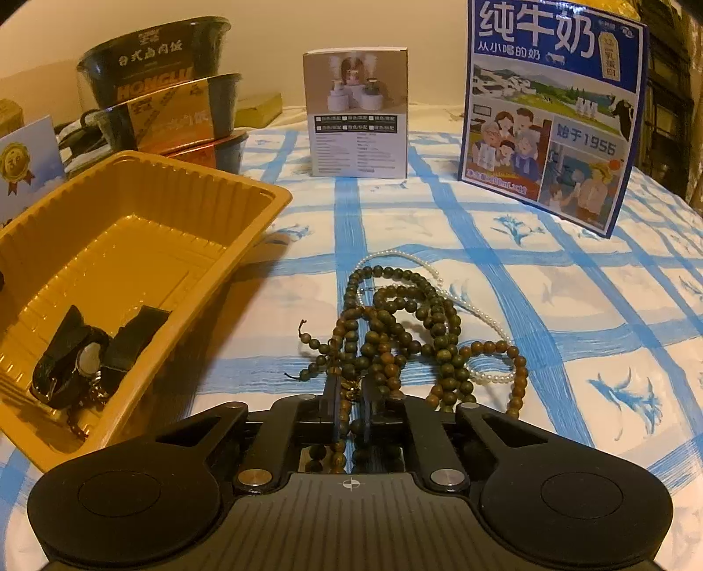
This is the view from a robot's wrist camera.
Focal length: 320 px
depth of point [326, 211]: 0.35 m
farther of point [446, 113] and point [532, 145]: Point [446, 113]
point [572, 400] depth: 0.15 m
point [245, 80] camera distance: 0.96 m
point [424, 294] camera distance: 0.22 m
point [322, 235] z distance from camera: 0.31 m
